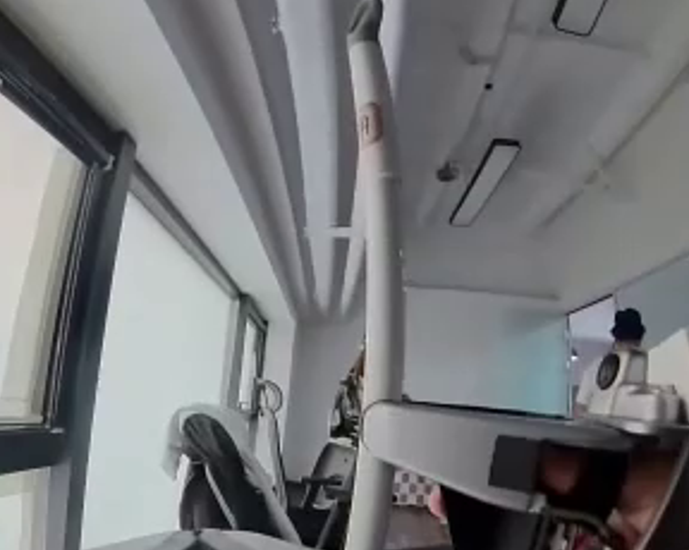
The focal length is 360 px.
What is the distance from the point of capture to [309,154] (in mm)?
1417

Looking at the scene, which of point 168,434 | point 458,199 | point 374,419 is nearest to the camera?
point 374,419

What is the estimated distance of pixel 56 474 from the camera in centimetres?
57.0

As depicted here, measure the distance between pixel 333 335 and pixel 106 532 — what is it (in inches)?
124.29

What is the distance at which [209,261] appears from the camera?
179.0 cm

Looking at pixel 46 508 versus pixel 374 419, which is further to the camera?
pixel 46 508

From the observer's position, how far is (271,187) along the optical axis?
168.4cm

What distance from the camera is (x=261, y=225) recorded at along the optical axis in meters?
1.688

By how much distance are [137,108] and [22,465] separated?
3.080 ft

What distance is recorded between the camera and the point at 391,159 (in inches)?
7.94

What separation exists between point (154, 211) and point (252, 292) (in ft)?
4.253

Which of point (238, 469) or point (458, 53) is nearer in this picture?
point (238, 469)

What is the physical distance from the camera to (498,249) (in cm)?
431.7

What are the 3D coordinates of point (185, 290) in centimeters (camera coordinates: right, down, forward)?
(-74.5, 5.9, 162.8)

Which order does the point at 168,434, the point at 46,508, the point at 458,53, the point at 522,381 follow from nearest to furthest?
the point at 46,508
the point at 168,434
the point at 458,53
the point at 522,381

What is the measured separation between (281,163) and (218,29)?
2.201 ft

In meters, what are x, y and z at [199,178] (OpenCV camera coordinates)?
(-0.463, -0.345, 1.166)

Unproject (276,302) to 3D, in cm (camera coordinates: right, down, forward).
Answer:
(-49.0, 19.8, 268.4)

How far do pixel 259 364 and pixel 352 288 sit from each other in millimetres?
1036

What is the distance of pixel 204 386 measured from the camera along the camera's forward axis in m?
1.905

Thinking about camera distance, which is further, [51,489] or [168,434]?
[168,434]

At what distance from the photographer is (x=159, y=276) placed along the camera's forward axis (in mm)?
1349

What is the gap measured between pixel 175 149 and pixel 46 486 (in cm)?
103.2
